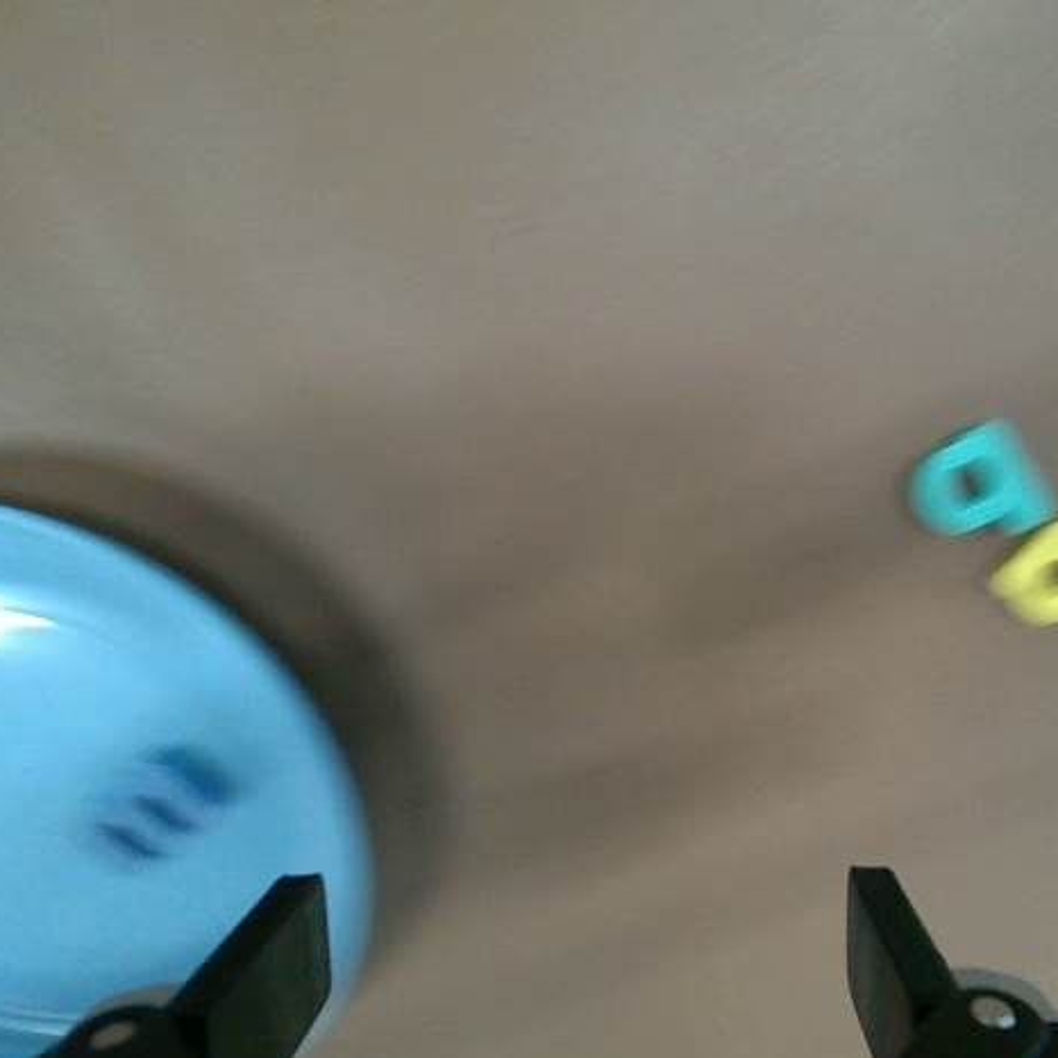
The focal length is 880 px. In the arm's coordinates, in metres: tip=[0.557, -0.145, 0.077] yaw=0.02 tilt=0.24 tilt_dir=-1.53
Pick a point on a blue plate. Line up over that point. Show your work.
Blue plate: at (128, 770)
Going straight down, the gripper lands at: (607, 681)
Gap right in the image ≈ -0.134 m
Gap up in the image ≈ -0.021 m
Image right, in the arm's axes = (cos(yaw), sin(yaw)) = (cos(0.02), sin(0.02)) = (1.000, 0.020)
Image up, in the arm's axes = (-sin(yaw), cos(yaw)) = (-0.020, 1.000)
Move = gap right × image right + gap up × image up = -0.134 × (1.000, 0.020) + (-0.021) × (-0.020, 1.000) = (-0.134, -0.024) m
New position = tip + move = (0.557, -0.145) + (-0.134, -0.024) = (0.423, -0.169) m
Length of the move = √((-0.134)² + (-0.024)²) = 0.136 m
Already lined up (within 0.02 m)? 0.136 ≥ 0.02, so no
